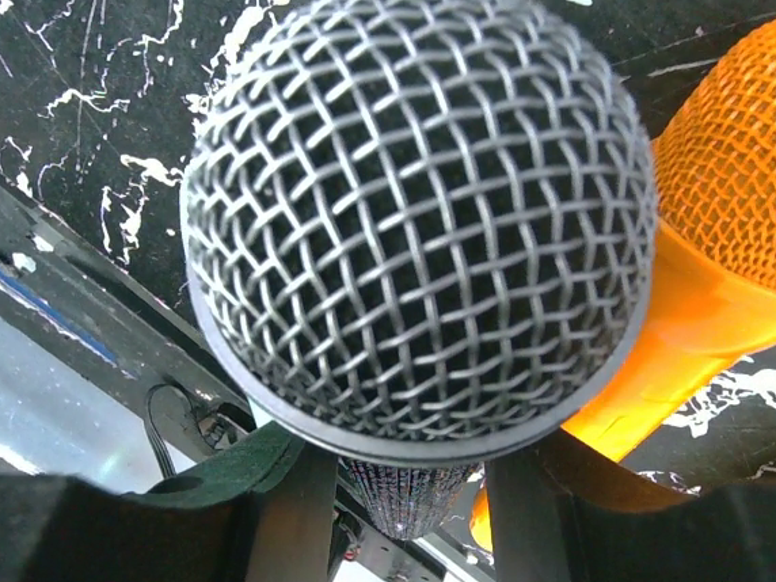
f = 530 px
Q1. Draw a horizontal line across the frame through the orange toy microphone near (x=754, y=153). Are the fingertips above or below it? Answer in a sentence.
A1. The fingertips appear below the orange toy microphone near (x=754, y=153) in the frame.

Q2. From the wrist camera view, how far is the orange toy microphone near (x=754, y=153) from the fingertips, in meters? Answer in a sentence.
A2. The distance separating the orange toy microphone near (x=754, y=153) from the fingertips is 0.097 meters.

